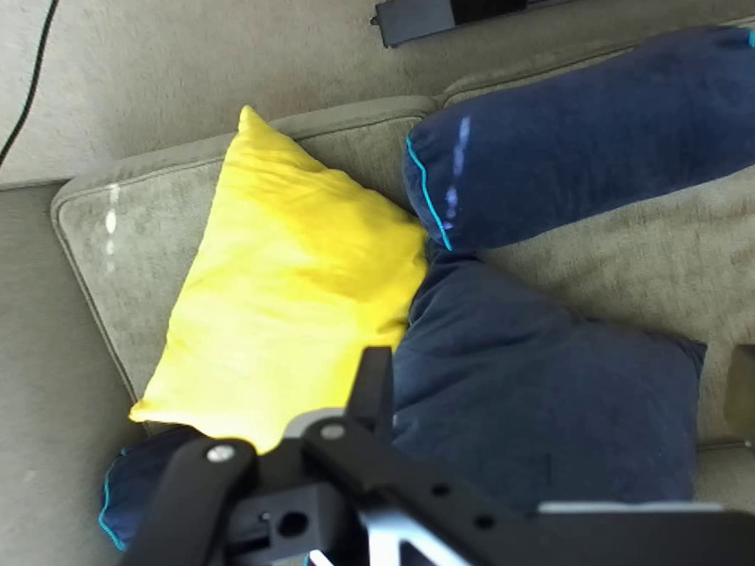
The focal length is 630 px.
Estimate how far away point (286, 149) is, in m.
0.786
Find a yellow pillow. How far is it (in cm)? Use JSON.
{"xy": [307, 273], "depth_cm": 73.6}
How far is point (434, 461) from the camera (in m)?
0.642
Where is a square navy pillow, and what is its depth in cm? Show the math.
Position in the image: (546, 397)
Endpoints: (400, 346), (694, 460)
Size in pixels = √((694 − 400)² + (460 − 346)²) = 315 px
True size ≈ 35.9 cm
Distance from the camera = focal length × true size / size in pixels = 630 × 35.9 / 315 = 71.8 cm
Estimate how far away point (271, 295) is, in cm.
74.2
